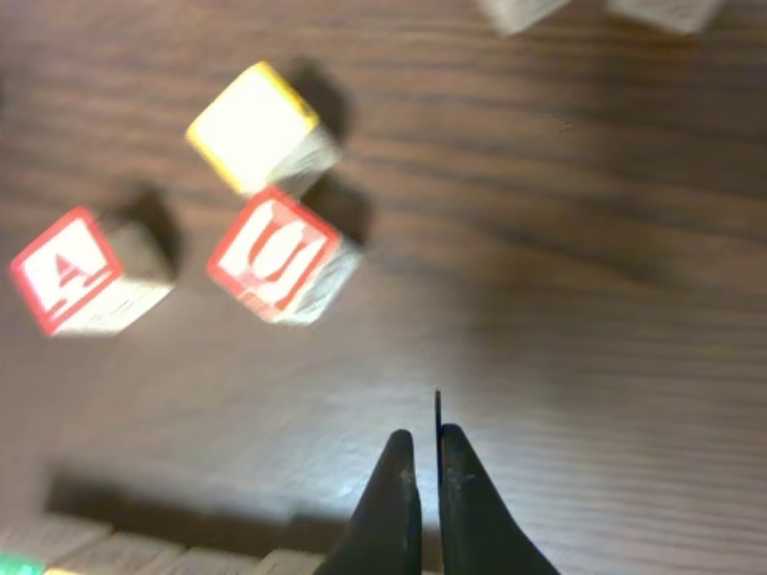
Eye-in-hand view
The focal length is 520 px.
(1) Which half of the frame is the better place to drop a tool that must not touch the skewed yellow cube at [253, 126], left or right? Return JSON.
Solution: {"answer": "right"}
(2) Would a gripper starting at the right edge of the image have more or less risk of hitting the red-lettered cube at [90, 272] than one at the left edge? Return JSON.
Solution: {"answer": "less"}
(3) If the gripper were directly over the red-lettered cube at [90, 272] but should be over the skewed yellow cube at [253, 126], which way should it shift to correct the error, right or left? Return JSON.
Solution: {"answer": "right"}
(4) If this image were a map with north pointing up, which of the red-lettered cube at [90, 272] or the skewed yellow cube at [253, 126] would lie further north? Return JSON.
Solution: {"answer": "the skewed yellow cube"}
